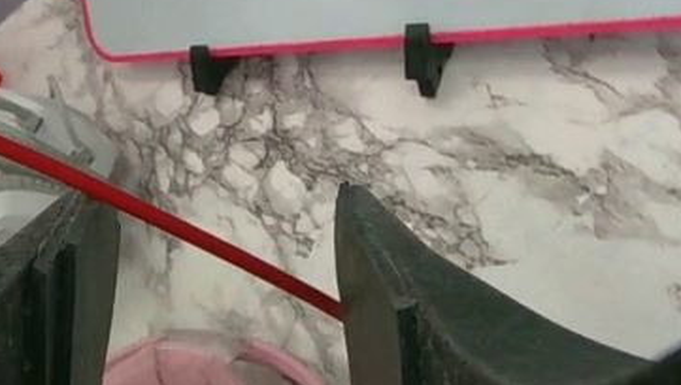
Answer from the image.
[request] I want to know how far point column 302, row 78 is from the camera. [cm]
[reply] around 51.9 centimetres
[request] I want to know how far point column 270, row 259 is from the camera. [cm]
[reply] around 45.9 centimetres
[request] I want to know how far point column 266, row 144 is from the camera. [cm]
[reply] around 50.2 centimetres
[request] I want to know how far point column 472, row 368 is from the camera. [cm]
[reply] around 6.9 centimetres
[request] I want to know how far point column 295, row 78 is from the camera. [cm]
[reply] around 52.3 centimetres
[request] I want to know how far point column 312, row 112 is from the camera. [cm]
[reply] around 50.1 centimetres
